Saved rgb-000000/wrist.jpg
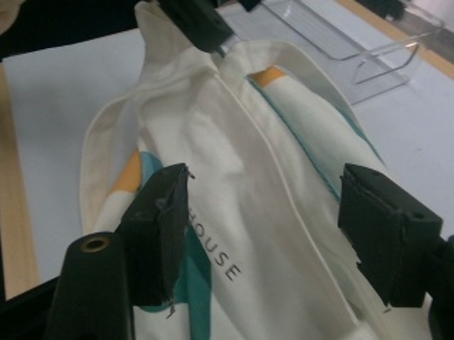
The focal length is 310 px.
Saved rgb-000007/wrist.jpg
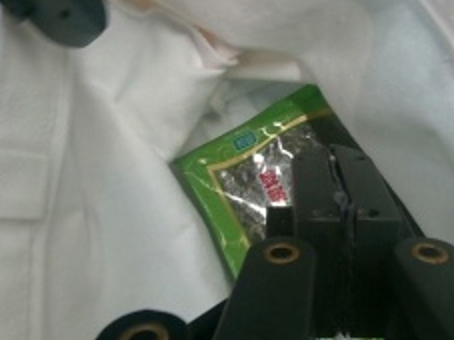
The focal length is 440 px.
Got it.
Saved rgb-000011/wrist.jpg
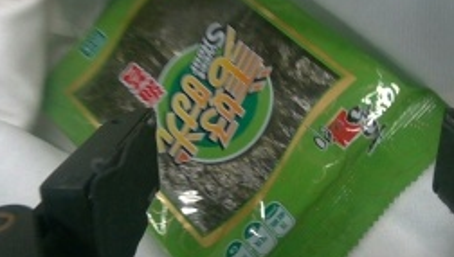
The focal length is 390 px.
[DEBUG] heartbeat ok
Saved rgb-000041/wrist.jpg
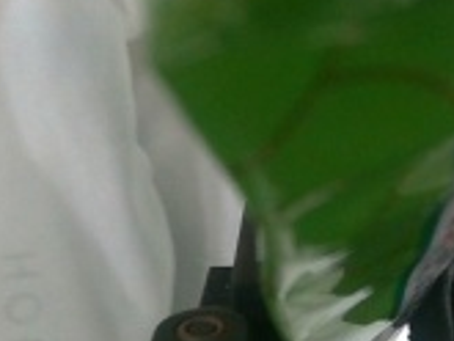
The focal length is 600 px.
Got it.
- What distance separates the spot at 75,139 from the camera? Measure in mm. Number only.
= 177
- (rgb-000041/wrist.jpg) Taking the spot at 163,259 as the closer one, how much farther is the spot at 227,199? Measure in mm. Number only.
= 31
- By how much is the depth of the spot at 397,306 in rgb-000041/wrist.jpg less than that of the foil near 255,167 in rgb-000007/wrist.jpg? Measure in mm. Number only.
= 159
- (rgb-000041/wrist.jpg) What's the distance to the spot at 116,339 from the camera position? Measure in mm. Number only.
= 167
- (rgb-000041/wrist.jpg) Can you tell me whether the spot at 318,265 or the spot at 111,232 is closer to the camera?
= spot at 318,265
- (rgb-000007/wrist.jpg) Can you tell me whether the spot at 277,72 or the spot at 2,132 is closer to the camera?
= spot at 2,132
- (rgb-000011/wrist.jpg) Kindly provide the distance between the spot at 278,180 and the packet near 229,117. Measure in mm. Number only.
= 32
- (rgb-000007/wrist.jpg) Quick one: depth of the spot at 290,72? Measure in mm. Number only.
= 235
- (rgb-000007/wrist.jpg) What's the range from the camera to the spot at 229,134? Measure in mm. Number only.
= 245
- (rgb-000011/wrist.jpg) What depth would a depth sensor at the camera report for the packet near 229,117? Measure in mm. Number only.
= 157
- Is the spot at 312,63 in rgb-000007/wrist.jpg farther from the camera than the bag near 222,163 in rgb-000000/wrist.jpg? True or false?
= True.
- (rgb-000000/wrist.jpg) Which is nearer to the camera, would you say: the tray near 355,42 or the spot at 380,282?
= spot at 380,282
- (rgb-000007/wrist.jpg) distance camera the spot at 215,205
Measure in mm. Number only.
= 230
